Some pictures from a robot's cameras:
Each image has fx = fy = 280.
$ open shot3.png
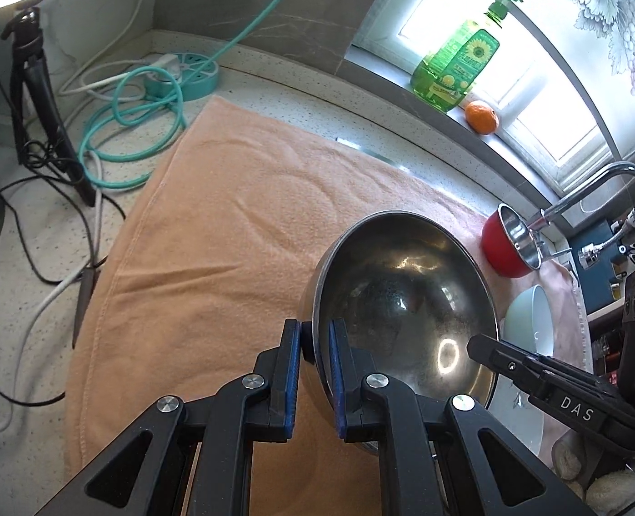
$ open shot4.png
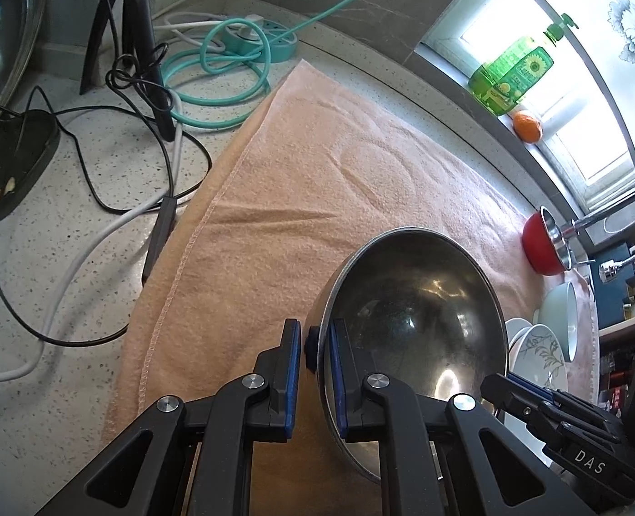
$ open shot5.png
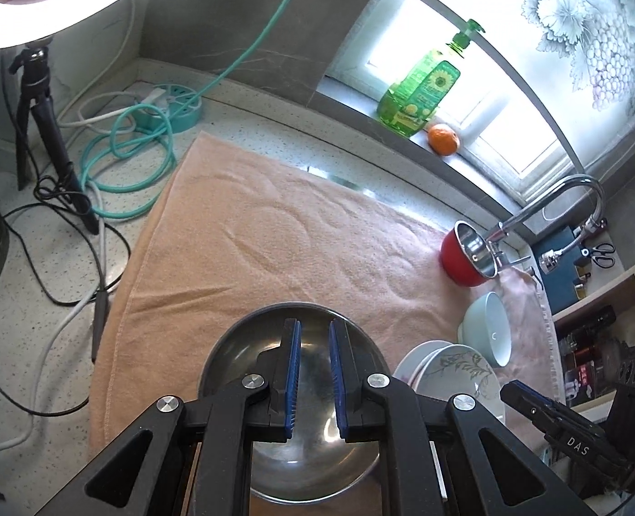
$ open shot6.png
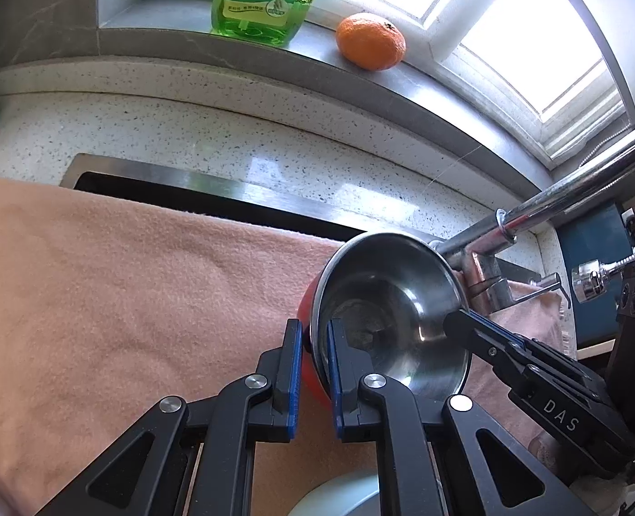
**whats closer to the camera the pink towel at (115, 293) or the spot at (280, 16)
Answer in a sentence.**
The pink towel at (115, 293) is nearer.

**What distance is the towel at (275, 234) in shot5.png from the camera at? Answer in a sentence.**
The depth is 12.0 inches.

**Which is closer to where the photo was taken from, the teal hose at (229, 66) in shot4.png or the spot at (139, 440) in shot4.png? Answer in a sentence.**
The spot at (139, 440) in shot4.png is in front.

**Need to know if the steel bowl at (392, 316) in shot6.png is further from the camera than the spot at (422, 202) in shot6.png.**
Nope.

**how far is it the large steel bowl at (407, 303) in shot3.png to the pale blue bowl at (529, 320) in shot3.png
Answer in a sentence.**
It's about 7.1 inches.

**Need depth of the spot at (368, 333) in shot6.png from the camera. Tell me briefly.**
Approximately 6.9 inches.

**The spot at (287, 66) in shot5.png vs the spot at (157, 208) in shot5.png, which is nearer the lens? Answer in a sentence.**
The closer one is the spot at (157, 208) in shot5.png.

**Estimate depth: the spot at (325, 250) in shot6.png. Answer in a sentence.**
I'd say 8.2 inches.

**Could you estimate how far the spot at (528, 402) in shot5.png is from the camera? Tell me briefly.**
6.1 inches, roughly.

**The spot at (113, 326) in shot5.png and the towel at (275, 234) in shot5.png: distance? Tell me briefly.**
Roughly 7.5 inches.

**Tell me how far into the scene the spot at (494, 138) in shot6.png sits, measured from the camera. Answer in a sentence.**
The depth is 13.0 inches.

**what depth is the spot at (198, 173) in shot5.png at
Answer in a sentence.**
The depth is 11.6 inches.

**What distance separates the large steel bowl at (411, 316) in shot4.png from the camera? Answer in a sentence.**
It's 7.0 inches away.

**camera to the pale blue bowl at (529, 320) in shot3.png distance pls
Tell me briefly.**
Around 9.3 inches.

